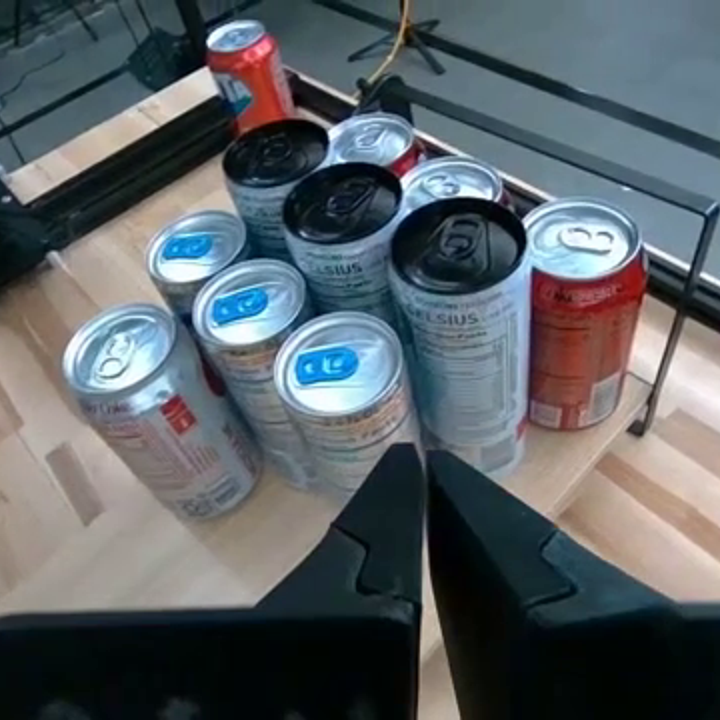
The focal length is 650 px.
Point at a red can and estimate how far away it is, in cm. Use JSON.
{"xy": [245, 59], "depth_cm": 57.8}
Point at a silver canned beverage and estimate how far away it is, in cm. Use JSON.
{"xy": [343, 369], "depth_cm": 25.3}
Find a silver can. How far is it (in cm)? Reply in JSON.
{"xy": [195, 249], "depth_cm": 31.4}
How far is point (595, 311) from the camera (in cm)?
28.6
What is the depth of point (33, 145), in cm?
255.9
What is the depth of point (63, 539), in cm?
43.5
